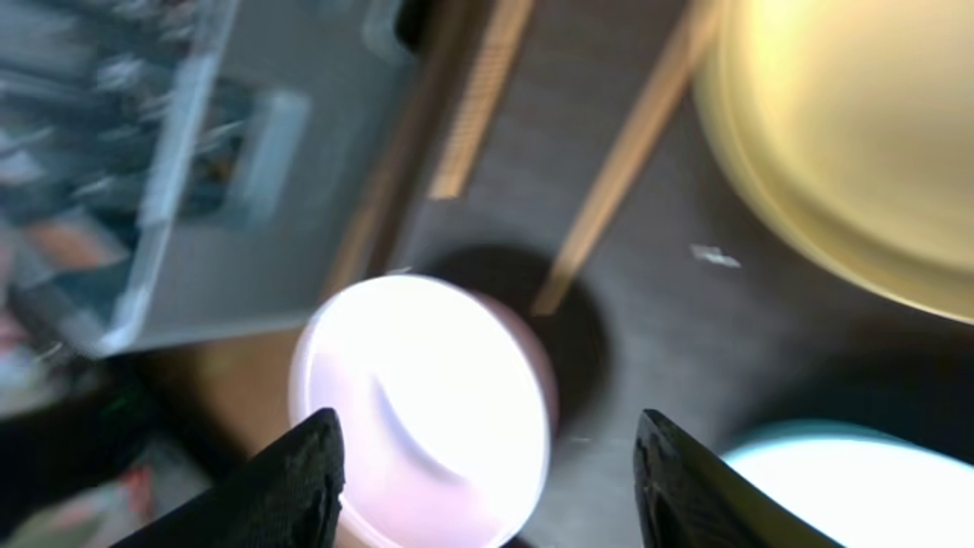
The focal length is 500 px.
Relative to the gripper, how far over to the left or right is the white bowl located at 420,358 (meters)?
0.032 meters left.
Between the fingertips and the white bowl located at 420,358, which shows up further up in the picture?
The white bowl located at 420,358 is further up in the picture.
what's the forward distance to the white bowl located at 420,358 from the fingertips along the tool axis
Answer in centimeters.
Roughly 13.7 centimeters ahead of the tips.
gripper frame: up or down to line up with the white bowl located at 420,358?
You'd move down.
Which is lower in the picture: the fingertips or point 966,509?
In the picture, point 966,509 appears lower than the fingertips.
